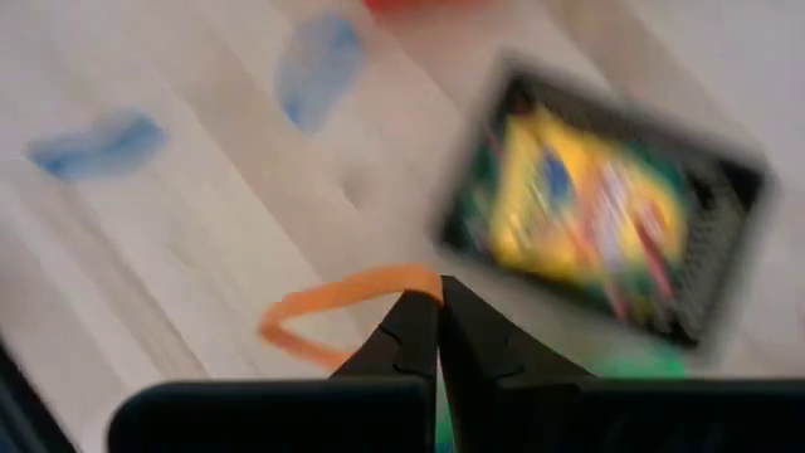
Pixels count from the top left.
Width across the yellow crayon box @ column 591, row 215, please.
I'd estimate 102 mm.
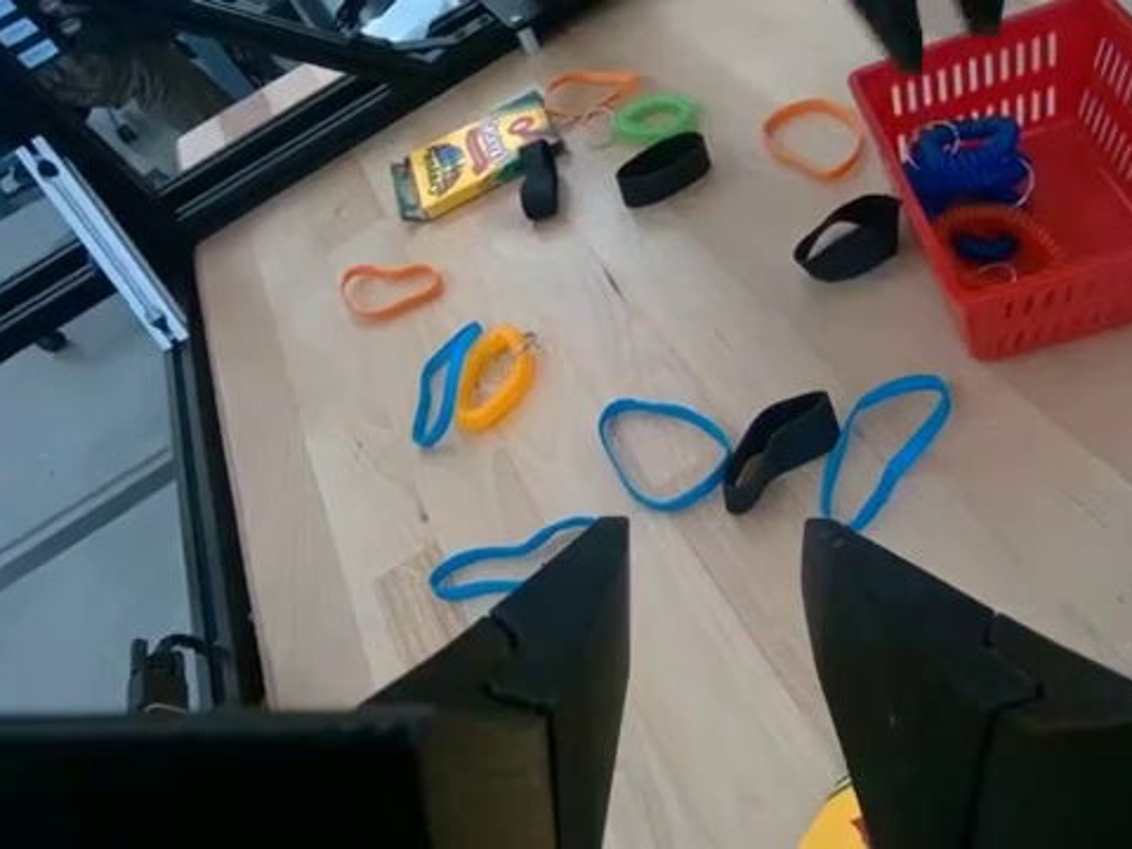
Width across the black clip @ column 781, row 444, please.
I'd estimate 25 mm.
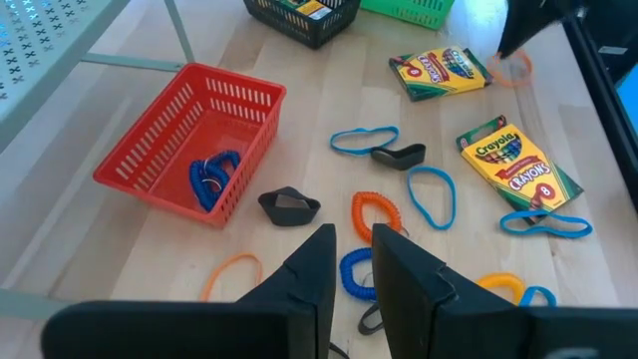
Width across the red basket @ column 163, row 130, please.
I'd estimate 114 mm.
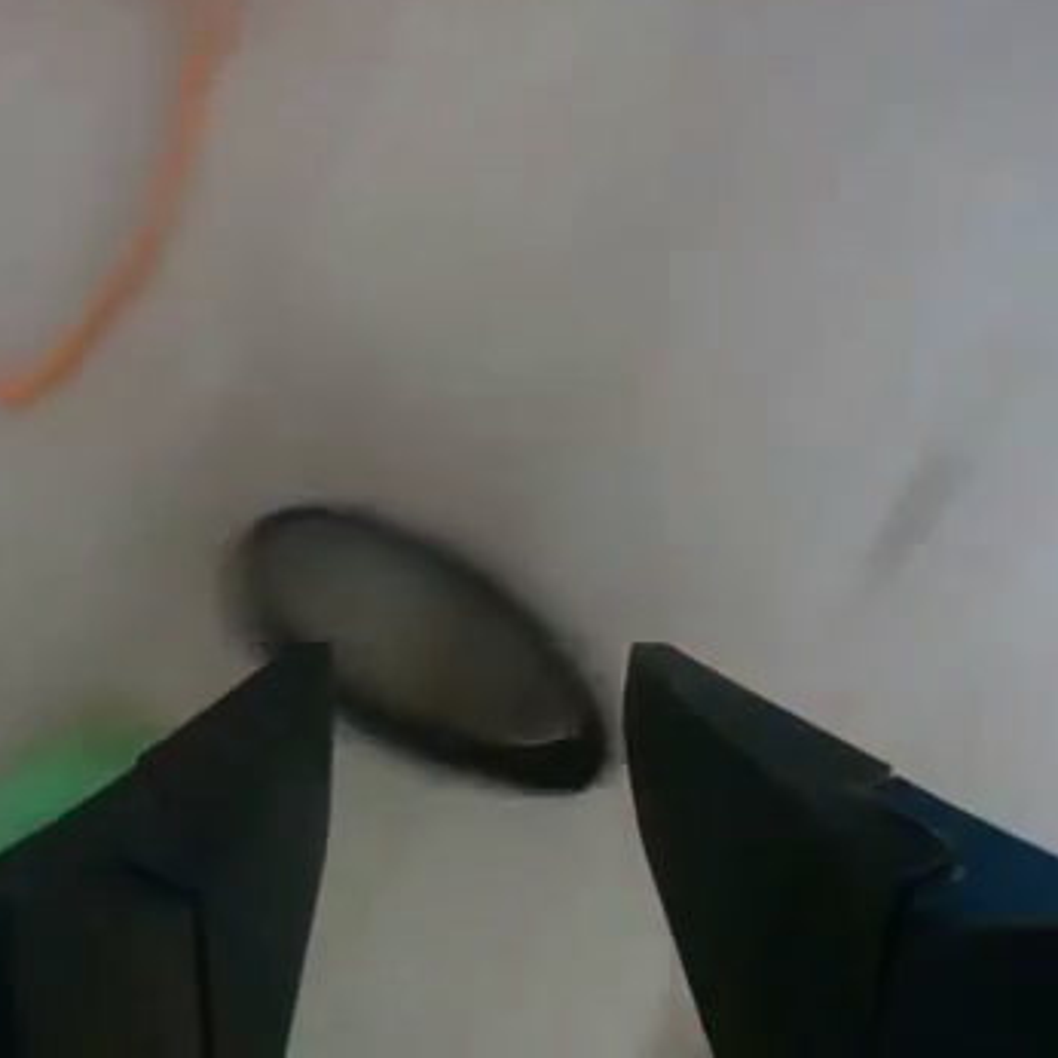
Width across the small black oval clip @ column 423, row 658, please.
I'd estimate 27 mm.
